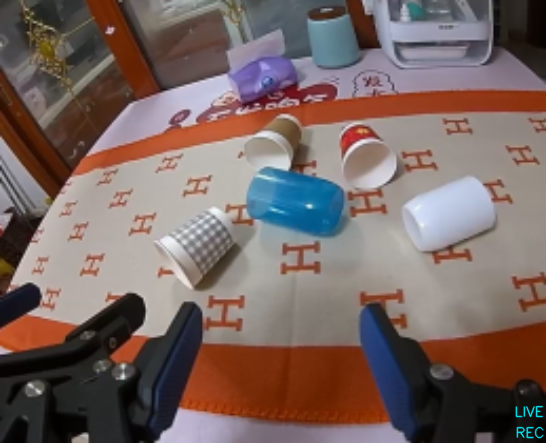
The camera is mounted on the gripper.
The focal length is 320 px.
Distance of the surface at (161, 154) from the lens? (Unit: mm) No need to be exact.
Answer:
Estimated at 622 millimetres.
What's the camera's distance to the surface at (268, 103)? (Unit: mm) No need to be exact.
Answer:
About 635 millimetres.
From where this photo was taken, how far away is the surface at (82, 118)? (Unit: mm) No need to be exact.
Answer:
1485 millimetres.
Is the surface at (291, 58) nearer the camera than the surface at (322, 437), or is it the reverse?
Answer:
That would be the surface at (322, 437).
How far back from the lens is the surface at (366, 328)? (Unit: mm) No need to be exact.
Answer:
114 millimetres from the camera.
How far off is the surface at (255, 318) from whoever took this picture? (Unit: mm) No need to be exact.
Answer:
Estimated at 336 millimetres.
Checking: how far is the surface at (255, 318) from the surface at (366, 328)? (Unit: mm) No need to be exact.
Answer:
~238 millimetres
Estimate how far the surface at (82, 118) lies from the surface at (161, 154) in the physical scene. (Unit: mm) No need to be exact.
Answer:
I'd say 1269 millimetres.
